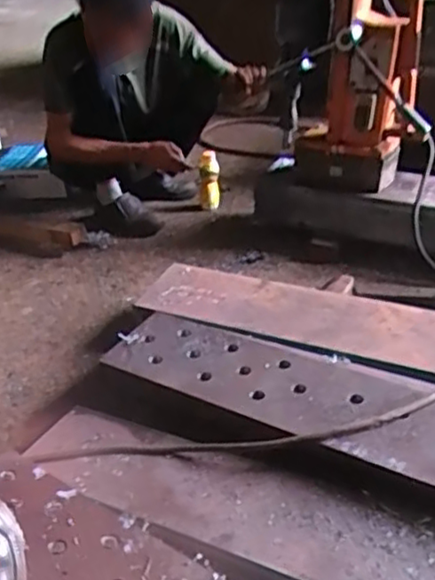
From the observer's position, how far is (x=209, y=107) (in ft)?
6.605

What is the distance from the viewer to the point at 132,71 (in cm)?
176.8

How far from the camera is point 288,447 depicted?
39.79 inches

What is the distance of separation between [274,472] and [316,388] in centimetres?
17.4

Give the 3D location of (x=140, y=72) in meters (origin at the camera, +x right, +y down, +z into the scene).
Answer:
(-0.207, -0.566, 1.781)

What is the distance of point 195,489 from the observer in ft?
3.268

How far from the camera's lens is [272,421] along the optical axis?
1073 millimetres

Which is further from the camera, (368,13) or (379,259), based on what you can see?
(379,259)

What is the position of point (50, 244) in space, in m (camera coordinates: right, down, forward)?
(-0.482, -0.129, 1.858)

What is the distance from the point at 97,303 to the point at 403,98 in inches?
33.82

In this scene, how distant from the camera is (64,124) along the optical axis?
5.679ft

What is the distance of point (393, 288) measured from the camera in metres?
1.590

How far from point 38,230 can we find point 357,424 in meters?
1.192

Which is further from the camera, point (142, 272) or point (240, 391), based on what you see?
point (142, 272)

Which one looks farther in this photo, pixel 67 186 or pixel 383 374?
pixel 67 186

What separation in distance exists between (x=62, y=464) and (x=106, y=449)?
0.082 m

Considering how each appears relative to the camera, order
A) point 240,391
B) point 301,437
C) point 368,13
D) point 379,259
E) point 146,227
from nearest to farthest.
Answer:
point 301,437, point 240,391, point 368,13, point 379,259, point 146,227

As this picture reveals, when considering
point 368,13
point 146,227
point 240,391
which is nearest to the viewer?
point 240,391

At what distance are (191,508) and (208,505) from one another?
27 mm

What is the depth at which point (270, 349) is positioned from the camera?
3.995 feet

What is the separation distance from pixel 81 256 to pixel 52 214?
1.275ft

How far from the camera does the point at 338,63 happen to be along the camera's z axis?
1546 millimetres

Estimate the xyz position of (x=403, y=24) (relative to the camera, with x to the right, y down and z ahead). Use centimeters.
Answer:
(40.0, -57.1, 154.9)
